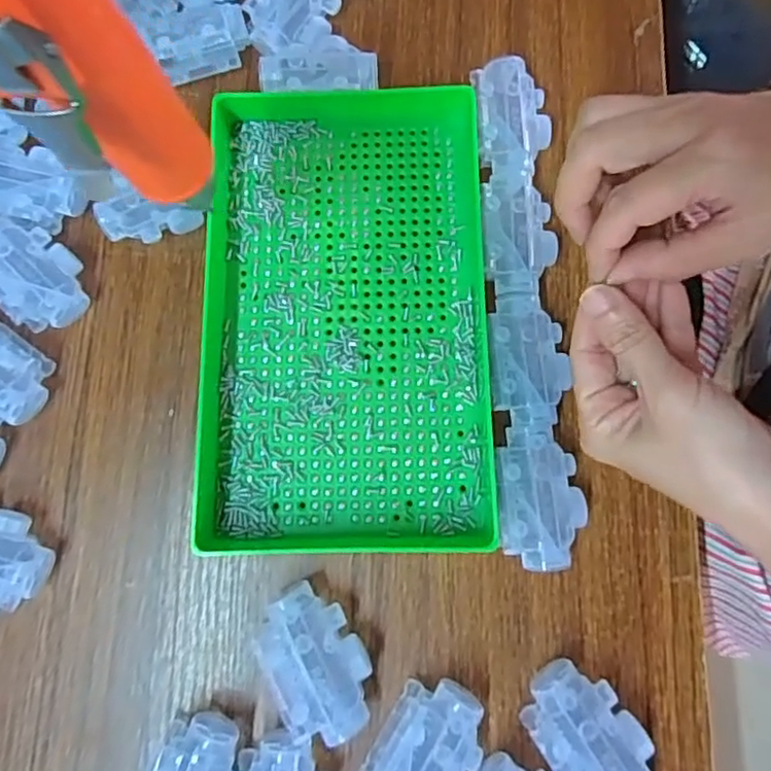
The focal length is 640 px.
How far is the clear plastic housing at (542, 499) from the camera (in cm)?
33.0
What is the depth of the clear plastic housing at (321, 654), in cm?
31.5
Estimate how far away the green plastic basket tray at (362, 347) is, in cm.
35.0
